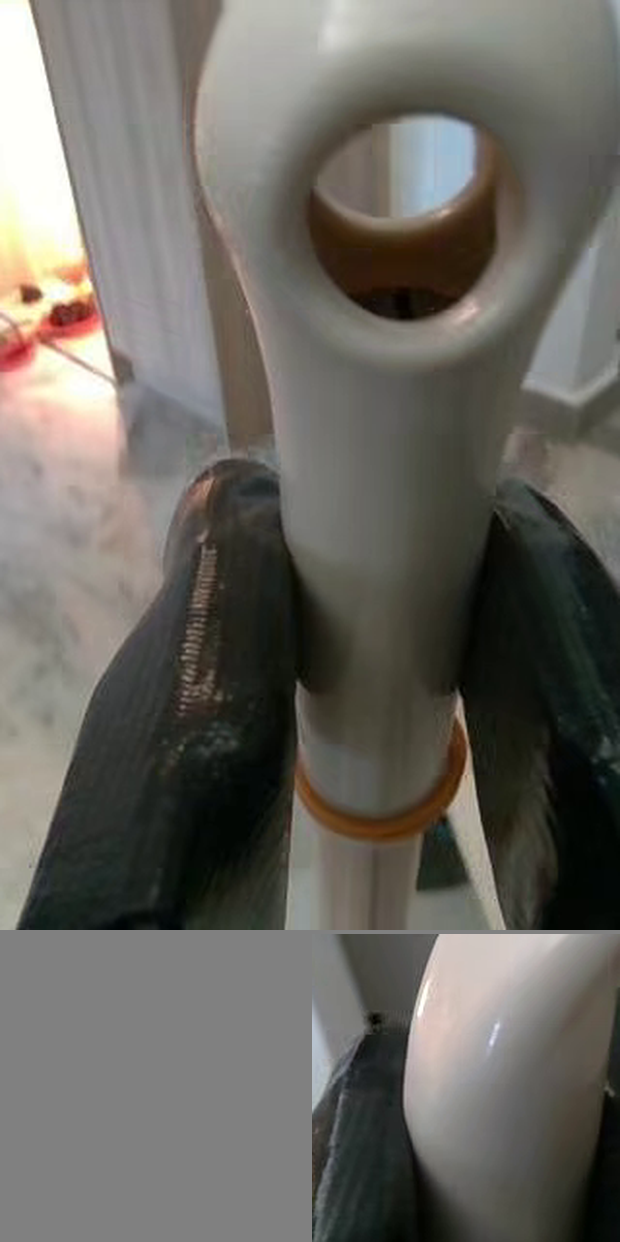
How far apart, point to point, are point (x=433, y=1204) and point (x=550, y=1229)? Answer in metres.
0.013m.
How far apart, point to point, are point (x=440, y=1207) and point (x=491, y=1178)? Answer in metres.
0.007m.
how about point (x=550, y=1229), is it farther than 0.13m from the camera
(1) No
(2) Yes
1
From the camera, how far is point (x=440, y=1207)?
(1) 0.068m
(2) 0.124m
1
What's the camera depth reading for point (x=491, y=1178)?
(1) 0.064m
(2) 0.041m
1
